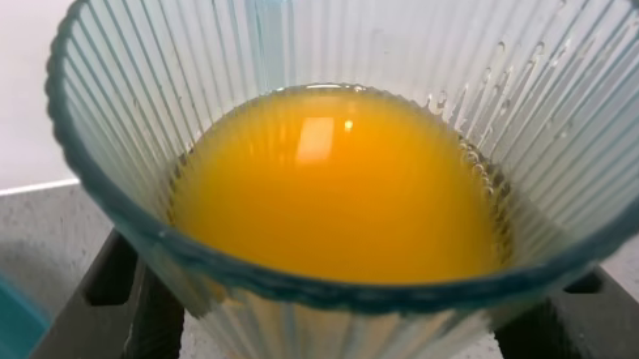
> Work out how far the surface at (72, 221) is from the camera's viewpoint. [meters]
0.363 meters.
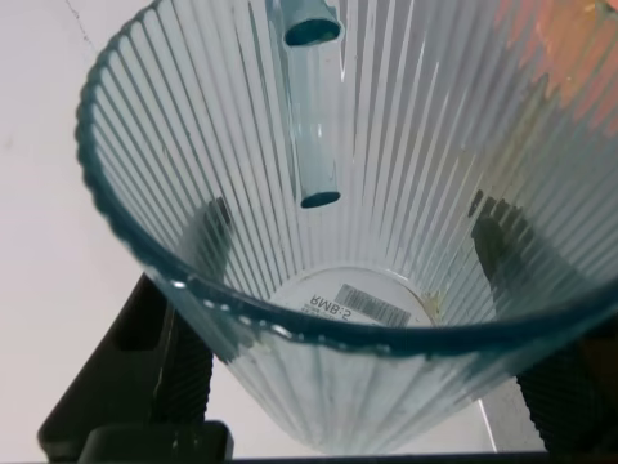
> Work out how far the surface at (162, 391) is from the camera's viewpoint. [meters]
0.068 meters.
